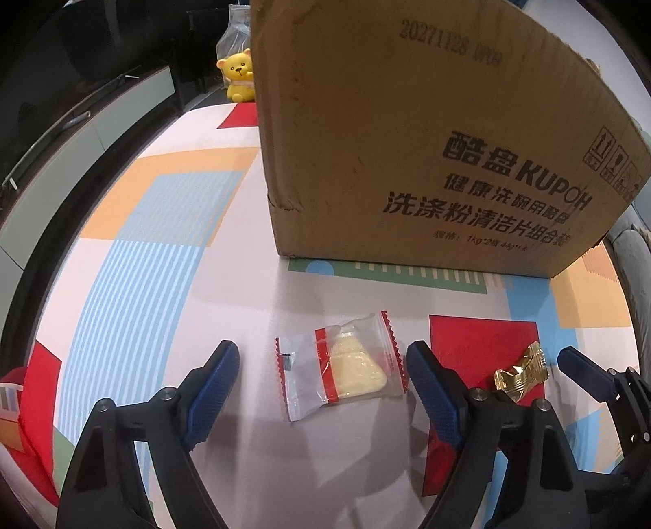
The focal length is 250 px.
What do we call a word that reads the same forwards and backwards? It is called a palindrome.
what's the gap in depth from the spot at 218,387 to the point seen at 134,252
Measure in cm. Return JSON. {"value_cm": 6.8}
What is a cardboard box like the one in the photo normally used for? It is used for packing, storing or shipping goods.
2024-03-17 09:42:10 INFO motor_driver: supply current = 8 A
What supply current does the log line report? 8 A
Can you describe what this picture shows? A gripper's dark jaws reach over a table with a colourful geometric pattern, where a small wrapped snack, a gold-wrapped piece and a cardboard box sit, with a yellow bear figure behind.
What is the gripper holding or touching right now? Nothing that can be clearly seen
